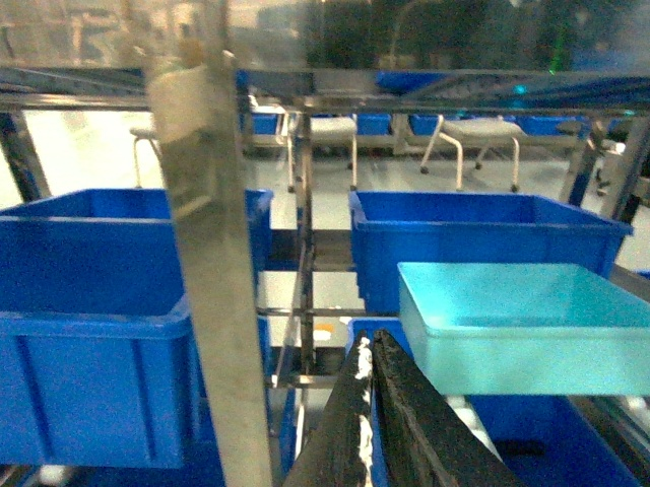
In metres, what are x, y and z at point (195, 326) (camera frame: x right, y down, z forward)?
(-0.080, 0.043, 0.239)

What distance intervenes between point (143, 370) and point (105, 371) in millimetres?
34

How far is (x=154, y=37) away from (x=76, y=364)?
31.3cm

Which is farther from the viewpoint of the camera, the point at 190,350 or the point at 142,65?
the point at 190,350

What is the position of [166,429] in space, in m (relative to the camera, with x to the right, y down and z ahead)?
(-0.160, 0.170, 0.392)

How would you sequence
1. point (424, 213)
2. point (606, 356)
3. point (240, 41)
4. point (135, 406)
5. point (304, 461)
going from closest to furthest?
point (304, 461), point (240, 41), point (135, 406), point (606, 356), point (424, 213)

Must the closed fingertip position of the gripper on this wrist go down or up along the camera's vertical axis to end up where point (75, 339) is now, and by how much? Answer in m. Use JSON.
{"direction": "down", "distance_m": 0.053}

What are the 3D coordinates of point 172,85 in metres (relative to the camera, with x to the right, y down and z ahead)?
(-0.069, -0.071, 0.175)

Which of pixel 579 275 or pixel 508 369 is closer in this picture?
pixel 508 369

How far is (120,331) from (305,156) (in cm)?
66.8

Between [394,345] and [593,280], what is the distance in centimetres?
71.3

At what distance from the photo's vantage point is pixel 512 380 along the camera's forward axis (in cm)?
52.2

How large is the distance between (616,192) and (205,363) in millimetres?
1053

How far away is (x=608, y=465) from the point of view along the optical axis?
0.74m

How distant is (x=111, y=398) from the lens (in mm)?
376

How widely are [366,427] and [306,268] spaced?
84.4 centimetres

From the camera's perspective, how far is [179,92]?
17.6 centimetres

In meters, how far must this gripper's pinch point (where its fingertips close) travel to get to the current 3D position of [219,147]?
0.13

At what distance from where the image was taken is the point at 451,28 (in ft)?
0.53

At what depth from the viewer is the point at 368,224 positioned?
70.9 cm

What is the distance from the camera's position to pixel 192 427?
0.42 meters

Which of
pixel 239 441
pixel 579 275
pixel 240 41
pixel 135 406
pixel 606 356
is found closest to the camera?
pixel 240 41

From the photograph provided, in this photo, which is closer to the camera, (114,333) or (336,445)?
(336,445)

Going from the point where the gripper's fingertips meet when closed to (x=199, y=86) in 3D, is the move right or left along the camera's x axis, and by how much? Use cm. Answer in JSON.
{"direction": "left", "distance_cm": 6.6}

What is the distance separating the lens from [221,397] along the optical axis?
267mm

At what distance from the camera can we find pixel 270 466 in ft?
1.00

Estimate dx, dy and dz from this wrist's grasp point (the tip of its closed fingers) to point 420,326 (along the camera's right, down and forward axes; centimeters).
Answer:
(10.5, 7.4, 43.3)
